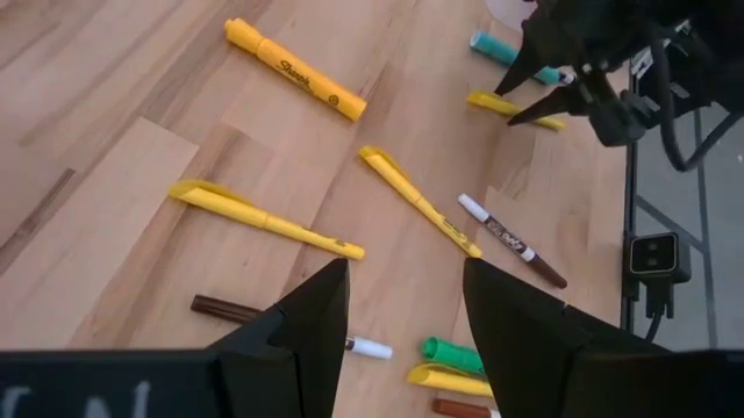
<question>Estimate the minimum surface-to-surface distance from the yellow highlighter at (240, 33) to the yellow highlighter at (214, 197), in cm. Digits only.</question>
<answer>9.9</answer>
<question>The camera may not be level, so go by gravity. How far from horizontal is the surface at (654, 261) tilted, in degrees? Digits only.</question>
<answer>85</answer>
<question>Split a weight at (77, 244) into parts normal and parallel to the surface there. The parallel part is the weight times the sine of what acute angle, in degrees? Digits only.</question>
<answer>0</answer>
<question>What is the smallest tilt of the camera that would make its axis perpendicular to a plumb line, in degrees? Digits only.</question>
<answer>60</answer>
